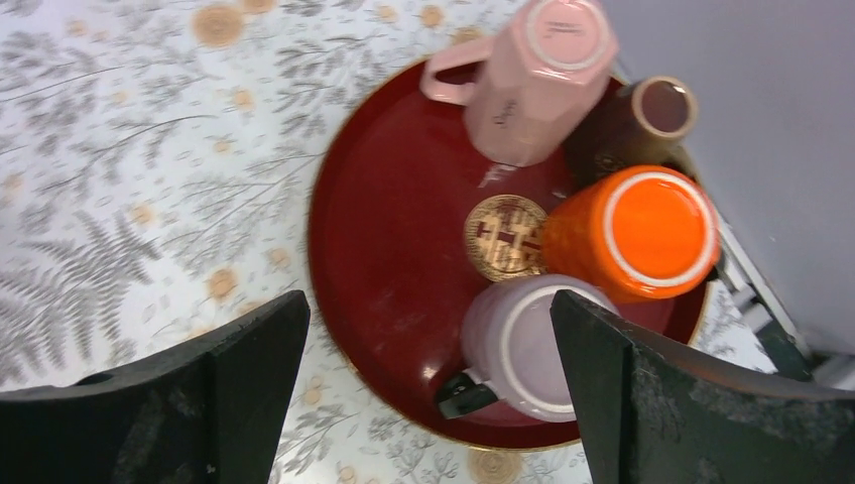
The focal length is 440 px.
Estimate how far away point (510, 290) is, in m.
0.254
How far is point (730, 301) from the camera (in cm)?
35.0
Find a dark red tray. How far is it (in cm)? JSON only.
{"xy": [396, 279], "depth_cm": 32.9}
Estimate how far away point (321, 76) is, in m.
0.351
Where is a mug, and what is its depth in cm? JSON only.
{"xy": [535, 90], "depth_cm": 24.9}
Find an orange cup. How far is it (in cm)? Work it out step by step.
Location: (630, 232)
Edge pixels: (621, 171), (637, 301)
Size in the image = sqrt((637 - 621)**2 + (301 - 171)**2) = 131 px
True size ~ 7.9 cm
Distance from the camera = focal length * true size / size in the image = 440 * 7.9 / 131 = 26.5 cm
